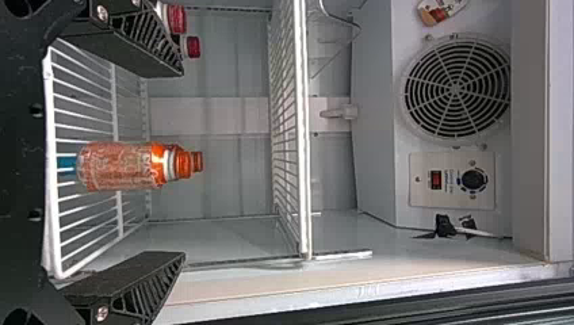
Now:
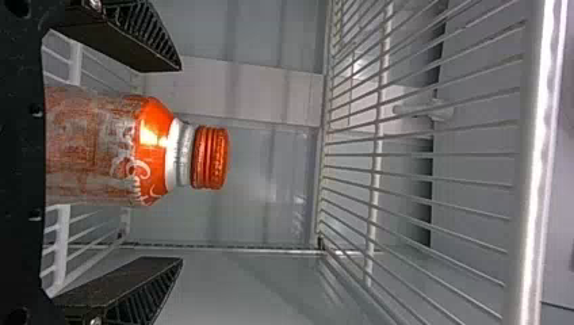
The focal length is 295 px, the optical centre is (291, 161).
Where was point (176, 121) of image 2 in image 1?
[166, 150]
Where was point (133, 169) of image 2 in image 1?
[151, 173]
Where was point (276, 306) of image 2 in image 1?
[234, 239]
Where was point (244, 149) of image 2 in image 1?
[220, 153]
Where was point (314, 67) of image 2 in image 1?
[262, 92]
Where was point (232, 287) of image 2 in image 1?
[212, 234]
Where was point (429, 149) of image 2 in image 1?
[351, 139]
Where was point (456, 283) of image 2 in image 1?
[354, 224]
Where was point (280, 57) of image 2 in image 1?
[238, 89]
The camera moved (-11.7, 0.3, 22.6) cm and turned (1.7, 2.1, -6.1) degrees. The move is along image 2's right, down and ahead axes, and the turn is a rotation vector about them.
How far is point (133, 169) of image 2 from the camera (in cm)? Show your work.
In image 1: (151, 173)
Lens distortion: small
With the camera's turn undone = (151, 173) rotated by (-1.7, -2.1, 6.1) degrees = (136, 166)
Parallax in x = 136 - 133 = 3 px, too small to triangulate
Estimated depth ≈ 14.6 cm
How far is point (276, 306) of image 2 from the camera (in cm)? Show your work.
In image 1: (234, 239)
Lens distortion: small
With the camera's turn undone = (234, 239) rotated by (-1.7, -2.1, 6.1) degrees = (214, 242)
Parallax in y = 242 - 306 = -64 px
Pixels from centre = 242 - 161 = 81 px
Depth = (focal length * move down - pixels from centre * move ahead) / parallax = (295 * 0.3 - 81 * 22.6) / (-64) = (88.5 - 1830.6) / (-64) = -1742.1 / (-64) = 27.2 cm
